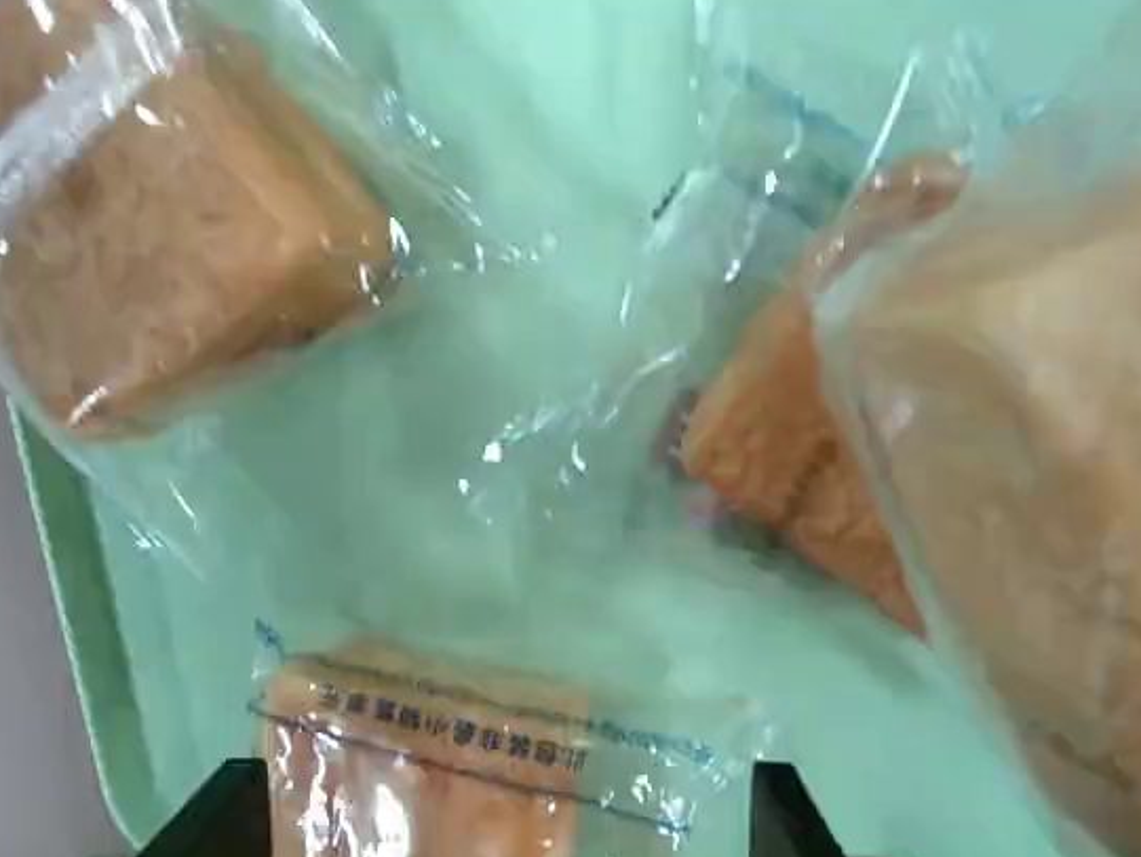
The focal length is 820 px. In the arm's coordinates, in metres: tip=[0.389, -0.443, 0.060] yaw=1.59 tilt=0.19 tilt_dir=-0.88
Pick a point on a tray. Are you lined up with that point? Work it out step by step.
Tray: pixel (914, 786)
Spot straight below the gripper: (543, 700)
Error right in the picture ≈ 0.089 m
Error up in the picture ≈ -0.034 m
Picture right, in the arm's axes = (cos(yaw), sin(yaw)) = (cos(1.59), sin(1.59)) = (-0.019, 1.000)
Picture up, in the arm's axes = (-sin(yaw), cos(yaw)) = (-1.000, -0.019)
Move = error right × picture right + error up × picture up = 0.089 × (-0.019, 1.000) + (-0.034) × (-1.000, -0.019) = (0.032, 0.090) m
Target = tip + move = (0.389, -0.443) + (0.032, 0.090) = (0.421, -0.353) m
Distance to move = √(0.032² + 0.090²) = 0.096 m
Lined up (within 0.02 m)? 0.096 ≥ 0.02, so no
